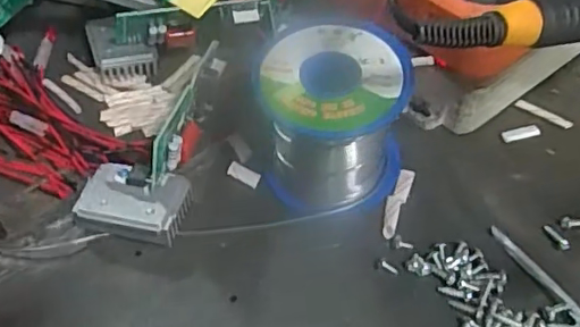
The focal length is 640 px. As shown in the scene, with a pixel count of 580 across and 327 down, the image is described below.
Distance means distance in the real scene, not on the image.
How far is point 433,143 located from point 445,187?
0.094ft

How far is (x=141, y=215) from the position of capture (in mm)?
276

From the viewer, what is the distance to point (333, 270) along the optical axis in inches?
10.84

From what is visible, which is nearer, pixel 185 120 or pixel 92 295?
pixel 92 295

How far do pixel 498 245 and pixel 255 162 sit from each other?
4.68 inches

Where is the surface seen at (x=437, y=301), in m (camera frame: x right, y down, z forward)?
(0.062, 0.058, 0.265)

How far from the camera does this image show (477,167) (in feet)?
1.027

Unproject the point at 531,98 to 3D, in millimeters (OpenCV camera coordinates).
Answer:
(131, -35, 343)

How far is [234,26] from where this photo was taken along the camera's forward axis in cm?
34.9

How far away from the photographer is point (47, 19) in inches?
15.52

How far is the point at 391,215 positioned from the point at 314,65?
77mm

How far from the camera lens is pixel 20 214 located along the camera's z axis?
29.9 cm

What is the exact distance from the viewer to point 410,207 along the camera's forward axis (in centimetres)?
29.5

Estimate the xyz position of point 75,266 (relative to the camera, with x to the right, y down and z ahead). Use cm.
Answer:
(-9.4, 4.5, 27.7)

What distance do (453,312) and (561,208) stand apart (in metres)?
0.079

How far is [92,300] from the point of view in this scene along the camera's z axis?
267 mm

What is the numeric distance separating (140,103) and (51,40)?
8.1 cm

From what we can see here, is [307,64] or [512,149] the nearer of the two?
[307,64]

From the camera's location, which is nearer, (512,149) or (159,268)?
(159,268)

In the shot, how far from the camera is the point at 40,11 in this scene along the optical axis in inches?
15.71
